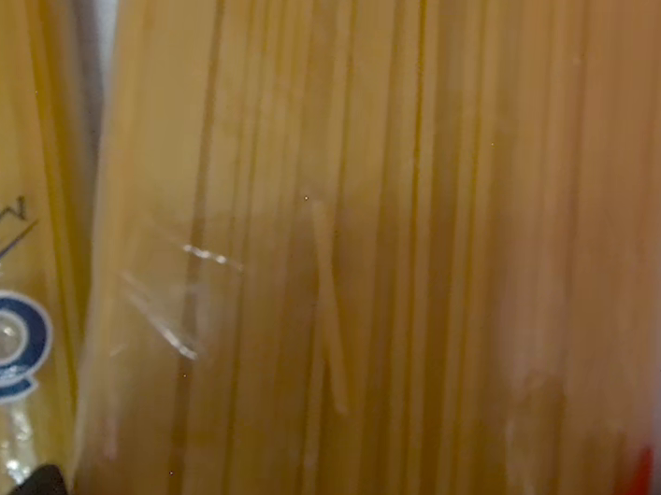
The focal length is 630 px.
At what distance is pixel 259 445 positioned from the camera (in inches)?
3.40

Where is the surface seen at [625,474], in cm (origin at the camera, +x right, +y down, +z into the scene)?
(3.9, 2.7, 8.6)

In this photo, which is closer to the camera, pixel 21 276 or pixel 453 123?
pixel 453 123

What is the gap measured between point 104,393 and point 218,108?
4.1 cm

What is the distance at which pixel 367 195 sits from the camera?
3.20 inches

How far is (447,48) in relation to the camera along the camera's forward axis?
77 millimetres

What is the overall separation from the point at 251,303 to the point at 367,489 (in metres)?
0.03

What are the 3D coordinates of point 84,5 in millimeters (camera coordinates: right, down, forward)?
(-48, -45, 121)

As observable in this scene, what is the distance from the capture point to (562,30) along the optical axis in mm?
76

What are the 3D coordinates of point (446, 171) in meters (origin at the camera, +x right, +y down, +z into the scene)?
(0.015, -0.009, 0.080)

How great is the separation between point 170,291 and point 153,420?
0.64 inches

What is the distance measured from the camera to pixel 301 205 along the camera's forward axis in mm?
84

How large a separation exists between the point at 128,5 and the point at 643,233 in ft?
0.26

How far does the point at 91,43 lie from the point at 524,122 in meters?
0.09

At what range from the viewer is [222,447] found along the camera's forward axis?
0.288 feet

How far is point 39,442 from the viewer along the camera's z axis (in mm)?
113

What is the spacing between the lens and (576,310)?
0.08 m

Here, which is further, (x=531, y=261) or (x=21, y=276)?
(x=21, y=276)

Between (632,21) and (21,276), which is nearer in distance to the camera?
(632,21)

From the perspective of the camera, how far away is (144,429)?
0.301ft
